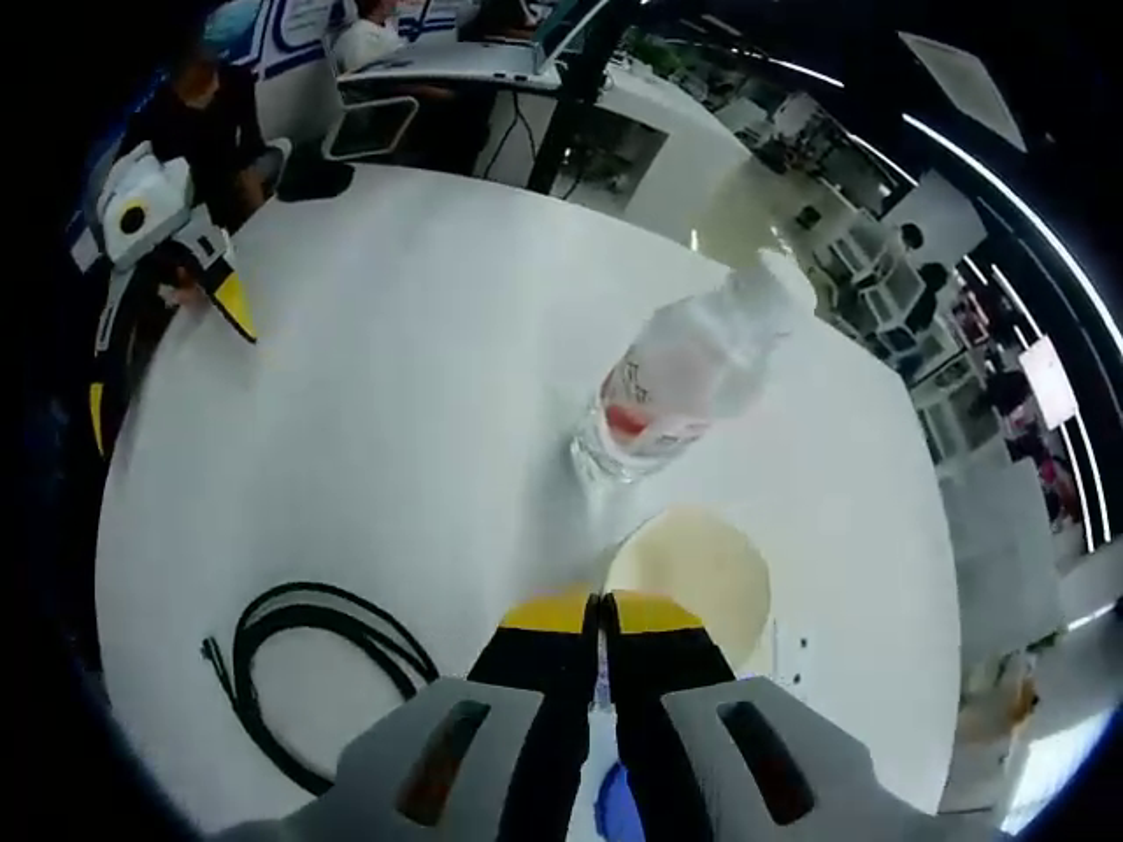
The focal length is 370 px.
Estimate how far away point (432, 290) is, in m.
0.264
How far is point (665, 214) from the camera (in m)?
1.680
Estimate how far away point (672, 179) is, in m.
1.486
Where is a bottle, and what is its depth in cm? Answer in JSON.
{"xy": [692, 369], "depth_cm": 14.7}
